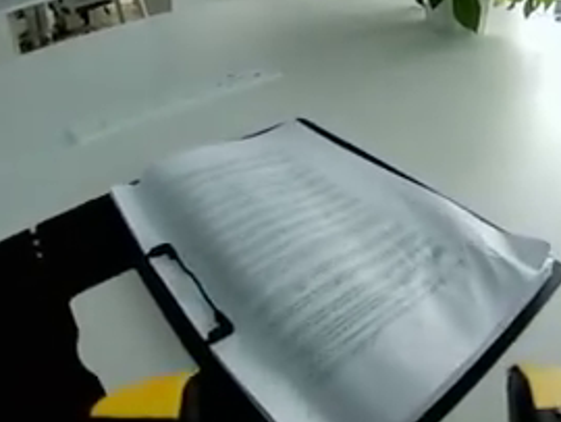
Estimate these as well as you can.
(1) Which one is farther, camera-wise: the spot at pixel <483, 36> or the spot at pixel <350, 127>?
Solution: spot at pixel <483, 36>
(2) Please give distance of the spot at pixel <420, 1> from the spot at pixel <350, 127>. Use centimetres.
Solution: 43.1
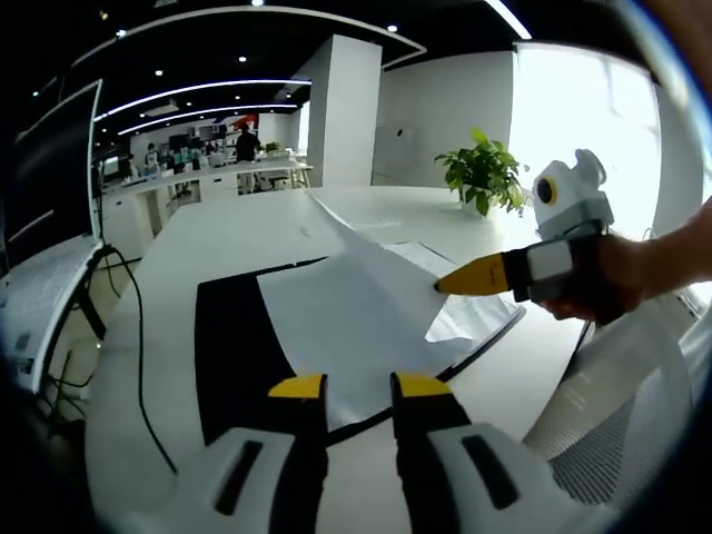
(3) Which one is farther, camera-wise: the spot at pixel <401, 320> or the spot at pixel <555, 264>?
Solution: spot at pixel <401, 320>
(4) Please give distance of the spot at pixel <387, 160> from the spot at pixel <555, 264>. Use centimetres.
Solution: 374.0
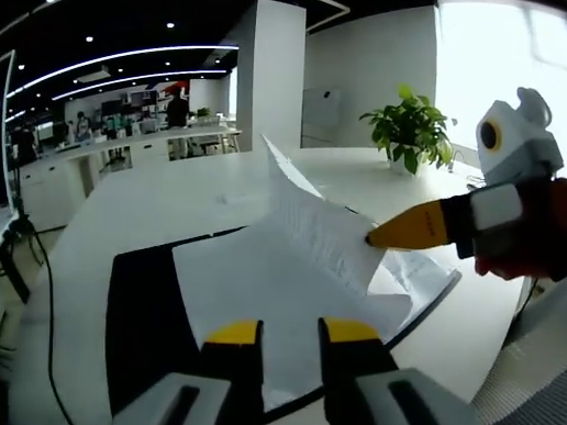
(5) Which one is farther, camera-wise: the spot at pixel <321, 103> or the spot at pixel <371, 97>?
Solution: spot at pixel <321, 103>
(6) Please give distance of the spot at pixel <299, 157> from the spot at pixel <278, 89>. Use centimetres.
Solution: 215.7
